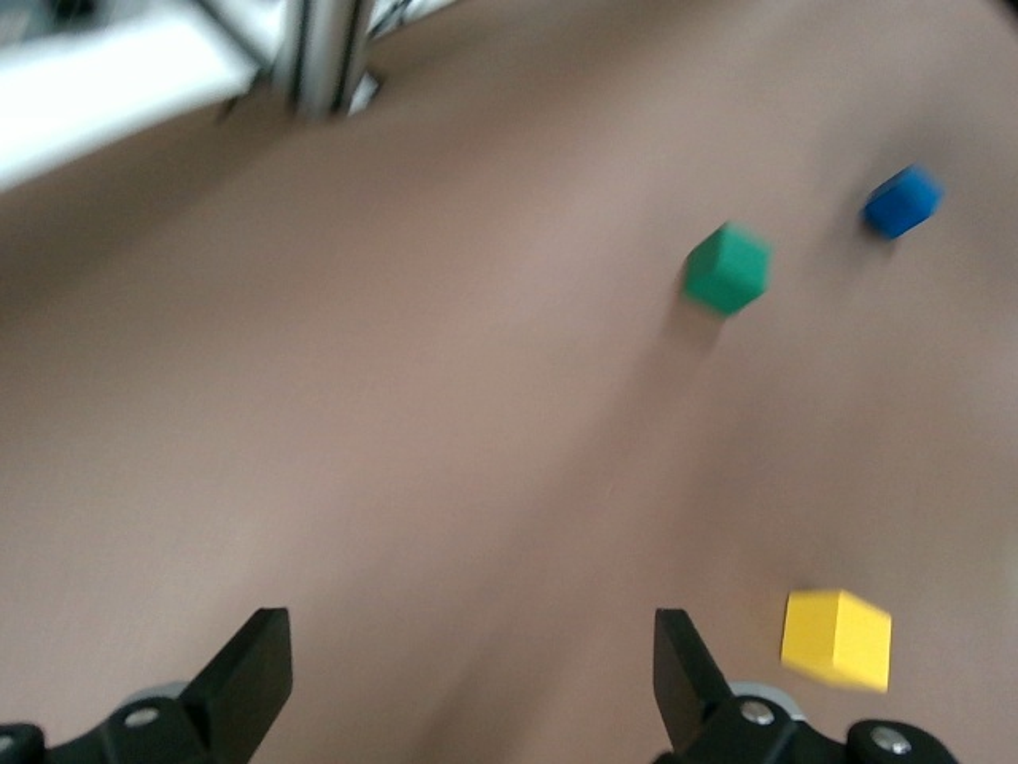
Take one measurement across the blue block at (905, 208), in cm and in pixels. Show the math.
Actual size ≈ 5.9 cm
Opposite edges: (886, 180), (916, 225)
Apparent size = √((916 − 886)² + (225 − 180)²) = 54 px
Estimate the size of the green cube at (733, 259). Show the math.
Actual size ≈ 6.6 cm
Opposite edges: (710, 307), (747, 233)
Apparent size = √((747 − 710)² + (307 − 233)²) = 83 px
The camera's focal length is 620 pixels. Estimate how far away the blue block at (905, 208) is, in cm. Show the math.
Distance = focal length × actual size / apparent size = 620 × 5.9 / 54 = 67.7 cm
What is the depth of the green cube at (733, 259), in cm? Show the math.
Distance = focal length × actual size / apparent size = 620 × 6.6 / 83 = 49.3 cm
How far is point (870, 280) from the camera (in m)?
0.644
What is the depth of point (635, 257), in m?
0.517
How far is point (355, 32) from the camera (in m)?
0.377
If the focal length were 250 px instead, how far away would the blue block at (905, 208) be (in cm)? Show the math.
Distance = focal length × actual size / apparent size = 250 × 5.9 / 54 = 27.3 cm
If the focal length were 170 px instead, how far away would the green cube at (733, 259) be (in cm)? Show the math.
Distance = focal length × actual size / apparent size = 170 × 6.6 / 83 = 13.5 cm
